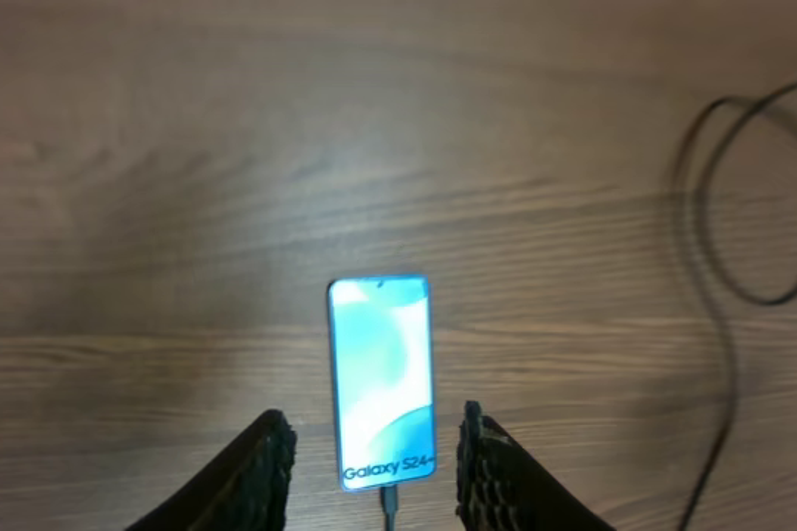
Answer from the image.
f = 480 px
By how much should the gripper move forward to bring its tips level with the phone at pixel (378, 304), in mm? 235 mm.
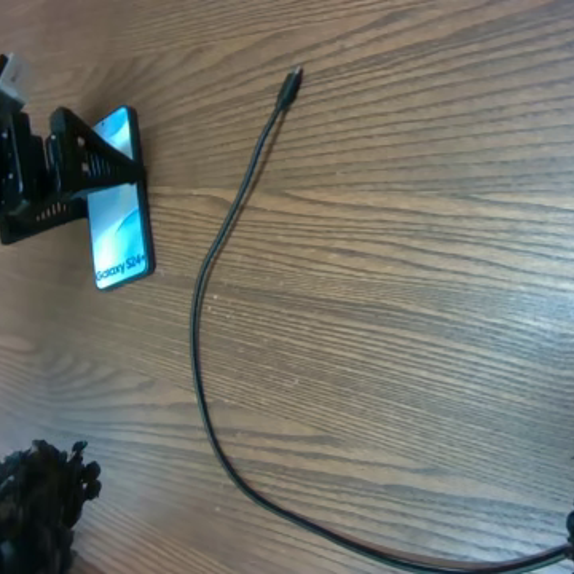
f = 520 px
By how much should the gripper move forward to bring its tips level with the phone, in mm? 372 mm.
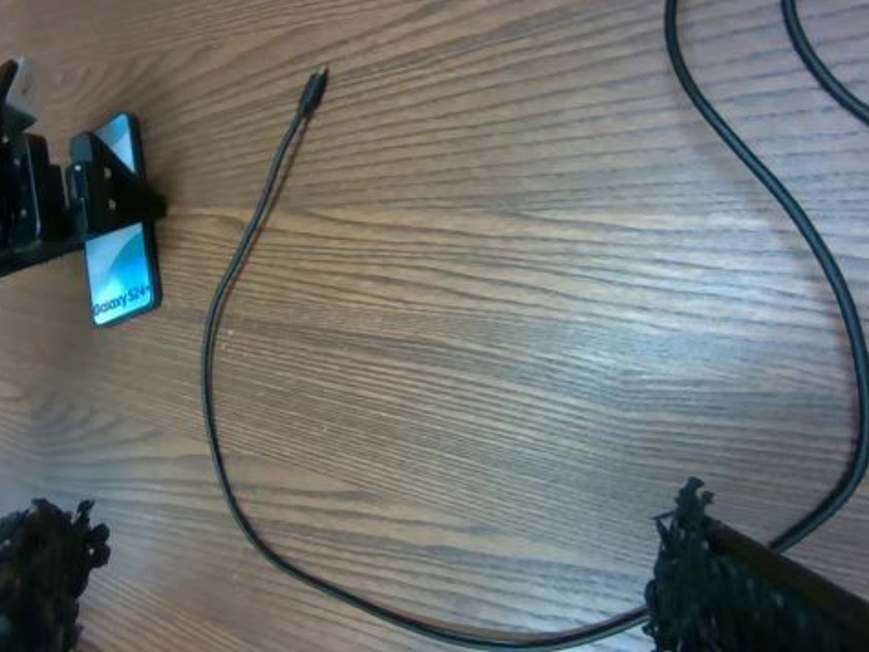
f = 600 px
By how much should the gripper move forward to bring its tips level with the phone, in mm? 354 mm.
